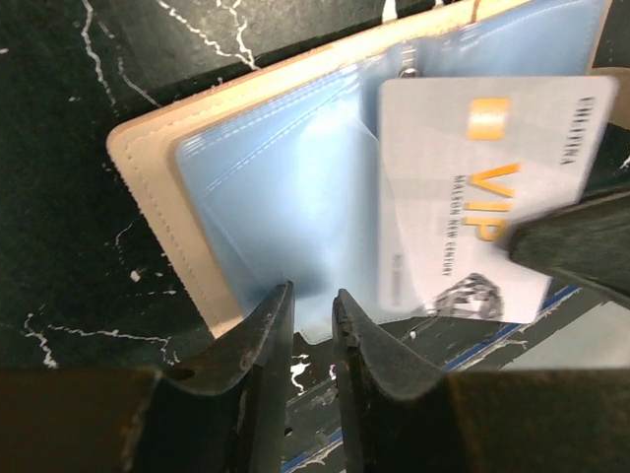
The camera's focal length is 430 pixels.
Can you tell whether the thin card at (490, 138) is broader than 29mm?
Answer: Yes.
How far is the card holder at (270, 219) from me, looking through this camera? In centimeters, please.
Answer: 12.5cm.
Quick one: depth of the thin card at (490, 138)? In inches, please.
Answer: 4.3in.
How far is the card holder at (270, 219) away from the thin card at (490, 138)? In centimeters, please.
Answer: 6.4cm.
